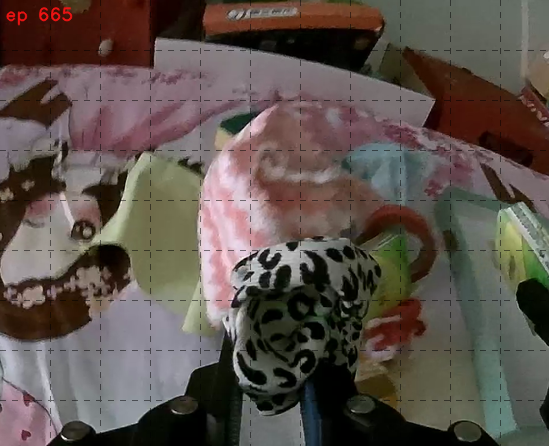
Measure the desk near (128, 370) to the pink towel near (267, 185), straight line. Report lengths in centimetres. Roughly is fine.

12 cm

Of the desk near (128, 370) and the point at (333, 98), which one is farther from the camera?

the point at (333, 98)

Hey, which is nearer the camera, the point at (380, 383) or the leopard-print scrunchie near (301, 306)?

the leopard-print scrunchie near (301, 306)

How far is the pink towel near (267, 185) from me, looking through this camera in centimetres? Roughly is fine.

18 cm

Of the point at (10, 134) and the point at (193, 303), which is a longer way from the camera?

the point at (10, 134)

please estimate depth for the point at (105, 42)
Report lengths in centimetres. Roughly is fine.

43 cm

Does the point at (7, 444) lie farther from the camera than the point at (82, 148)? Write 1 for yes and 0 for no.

0

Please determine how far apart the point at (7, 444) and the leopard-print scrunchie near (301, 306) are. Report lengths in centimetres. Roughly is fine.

18 cm

